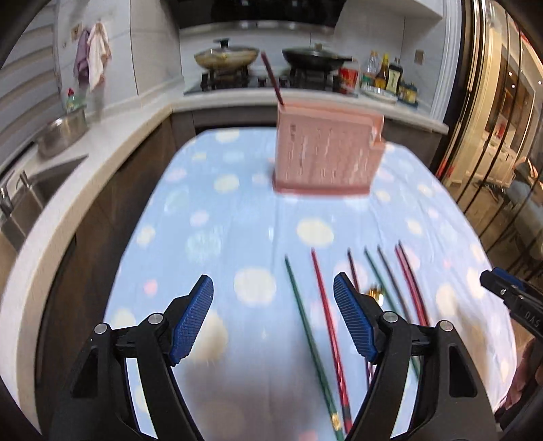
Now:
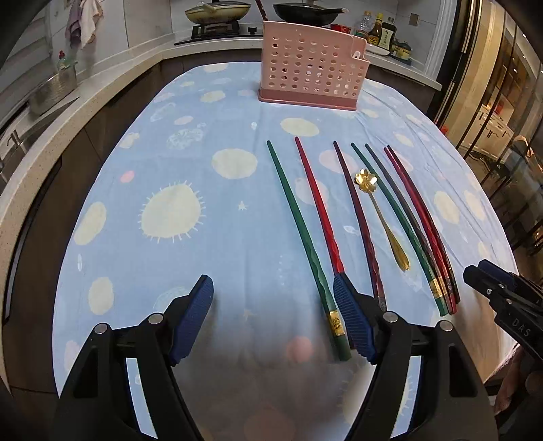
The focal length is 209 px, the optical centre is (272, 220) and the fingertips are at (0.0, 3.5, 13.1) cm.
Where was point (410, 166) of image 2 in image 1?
[417, 261]
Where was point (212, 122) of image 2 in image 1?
[229, 225]
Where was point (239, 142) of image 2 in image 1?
[258, 257]
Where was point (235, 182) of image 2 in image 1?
[257, 310]
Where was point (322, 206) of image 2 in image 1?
[333, 331]
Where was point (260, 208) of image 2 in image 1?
[279, 339]
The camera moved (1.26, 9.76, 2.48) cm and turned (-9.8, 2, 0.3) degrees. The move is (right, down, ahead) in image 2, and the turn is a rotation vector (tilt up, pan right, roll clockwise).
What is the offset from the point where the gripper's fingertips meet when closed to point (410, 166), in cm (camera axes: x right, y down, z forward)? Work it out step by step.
In image 1: (417, 261)
Lens distortion: too large to triangulate
Depth by eye ≈ 25.1 cm
Right of the camera ≈ 20.2 cm
Down from the camera ≈ -8.0 cm
Offset = (right, down, depth) - fingertips = (20.2, -8.0, 25.1) - (0.0, 3.5, 13.1) = (20.2, -11.5, 12.0) cm
Between the fingers? no
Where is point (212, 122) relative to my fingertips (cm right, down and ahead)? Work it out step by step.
In image 1: (229, 225)
Lens distortion: too large to triangulate
Depth by eye ≈ 26.8 cm
Right of the camera ≈ -8.5 cm
Down from the camera ≈ -14.1 cm
Offset = (right, down, depth) - fingertips = (-8.5, -14.1, 26.8) - (0.0, 3.5, 13.1) = (-8.5, -17.6, 13.7) cm
Between the fingers? no
